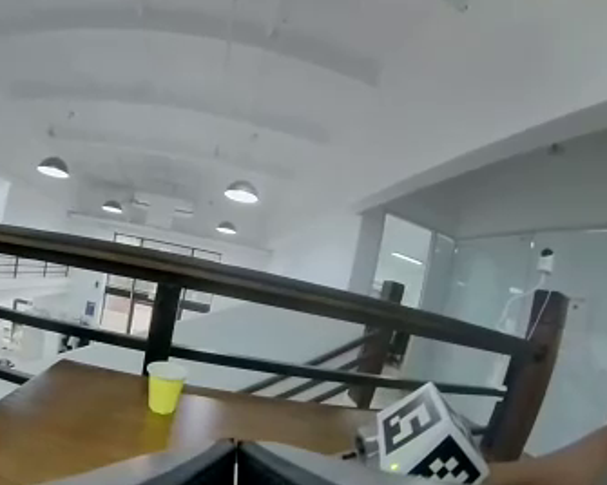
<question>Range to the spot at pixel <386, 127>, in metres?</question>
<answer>3.04</answer>
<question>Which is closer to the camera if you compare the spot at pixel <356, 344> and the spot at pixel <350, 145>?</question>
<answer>spot at pixel <356, 344></answer>
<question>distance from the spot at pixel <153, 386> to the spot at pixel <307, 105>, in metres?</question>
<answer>3.88</answer>
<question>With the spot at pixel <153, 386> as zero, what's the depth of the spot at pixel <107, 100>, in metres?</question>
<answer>3.02</answer>
